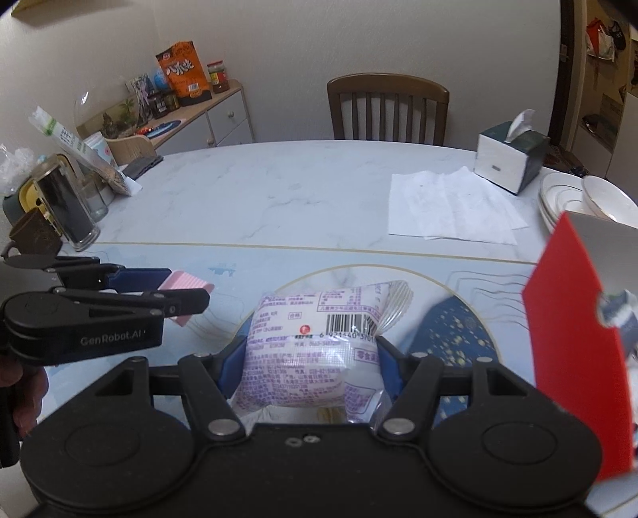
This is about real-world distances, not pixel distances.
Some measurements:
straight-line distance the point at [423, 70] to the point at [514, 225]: 86.6 centimetres
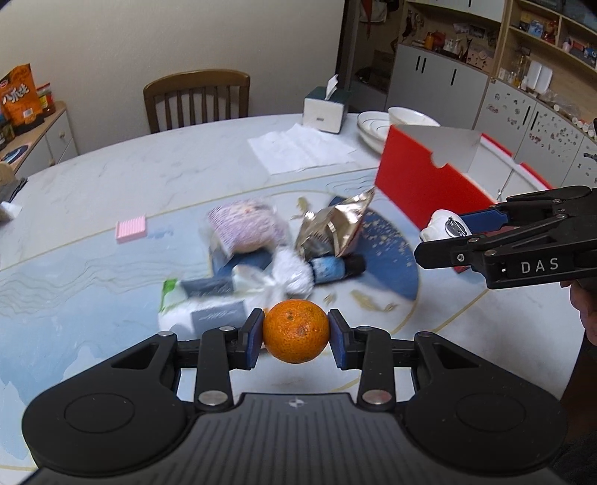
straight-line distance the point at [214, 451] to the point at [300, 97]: 146.1 centimetres
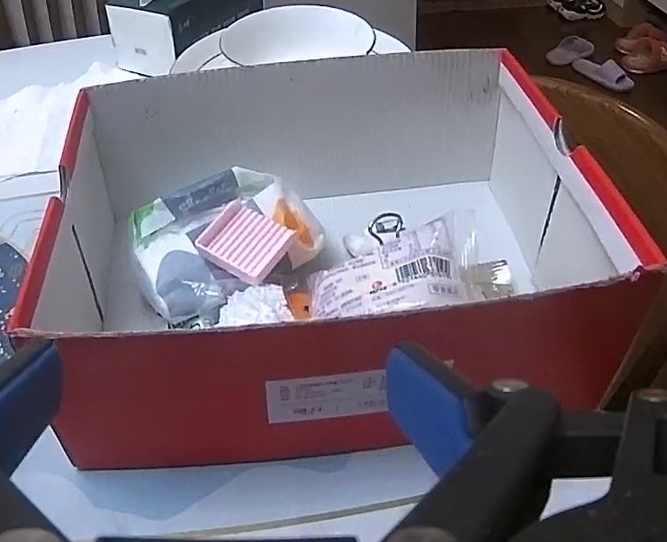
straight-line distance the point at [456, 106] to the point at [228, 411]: 26.0 centimetres
